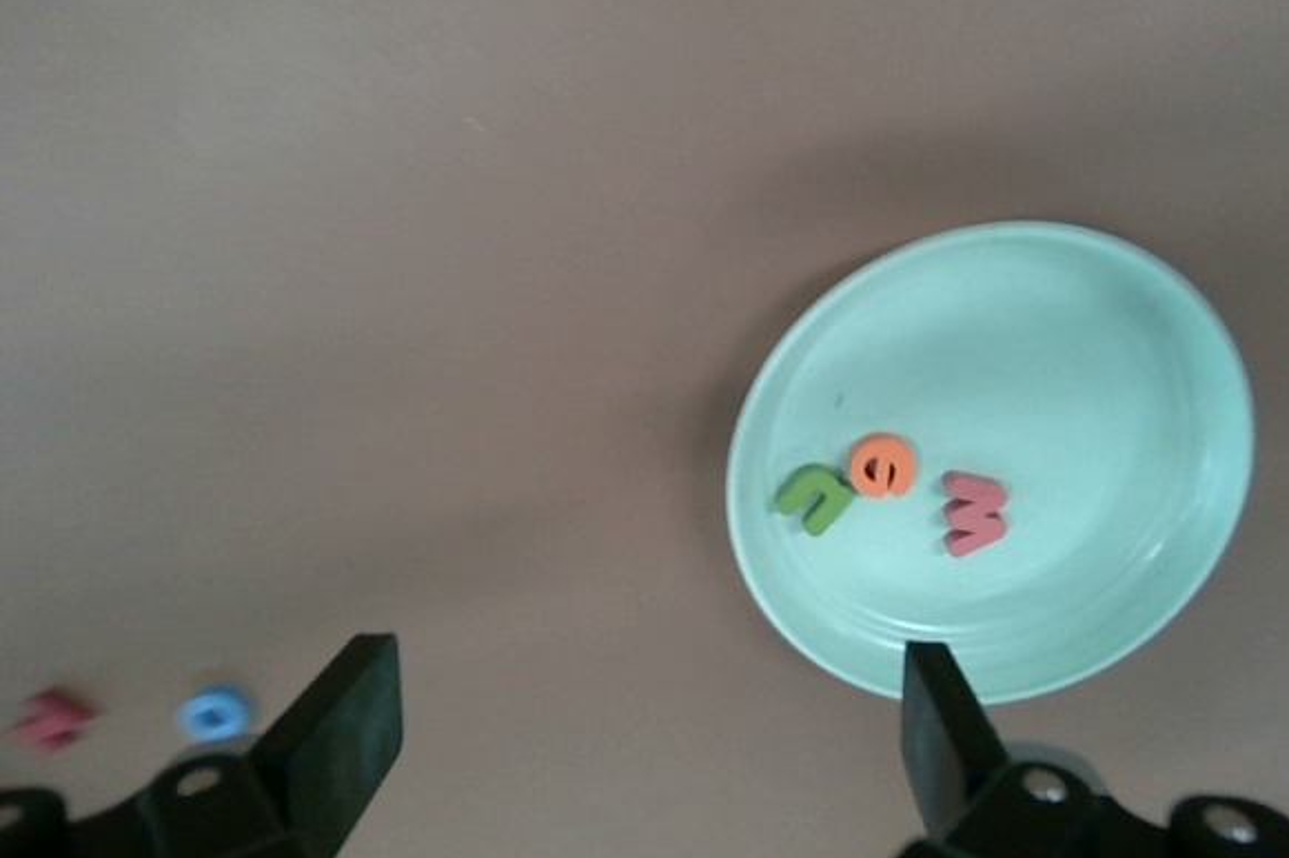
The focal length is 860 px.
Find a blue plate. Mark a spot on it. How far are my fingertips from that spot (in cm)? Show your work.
Where the fingertips would meet: at (658, 659), depth ≈ 16.4 cm
Blue plate: at (1043, 360), depth ≈ 33.1 cm
Forward = object depth − fingertip depth = 33.1 − 16.4 = 16.7 cm
Right of the fingertips ≈ 13.8 cm
Down from the fingertips ≈ -5.5 cm
Total distance = √(forward² + right² + down²) = √(16.7² + 13.8² + (-5.5)²) = 22.4 cm
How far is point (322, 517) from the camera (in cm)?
34.8
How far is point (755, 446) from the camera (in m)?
0.33
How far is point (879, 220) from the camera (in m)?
0.32
